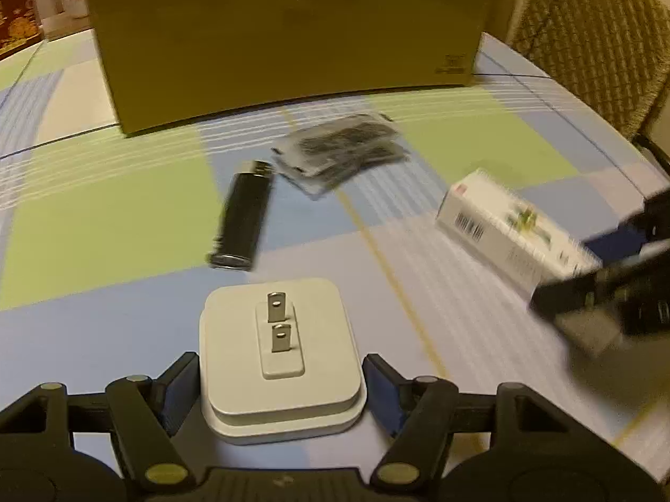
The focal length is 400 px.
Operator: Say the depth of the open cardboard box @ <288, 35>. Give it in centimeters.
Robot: 25.8
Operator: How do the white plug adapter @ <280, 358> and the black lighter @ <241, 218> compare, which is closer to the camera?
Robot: white plug adapter
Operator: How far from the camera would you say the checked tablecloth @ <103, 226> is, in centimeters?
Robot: 22.6
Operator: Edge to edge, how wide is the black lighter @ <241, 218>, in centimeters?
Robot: 2.4
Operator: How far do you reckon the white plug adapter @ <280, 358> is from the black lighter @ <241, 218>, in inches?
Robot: 4.0
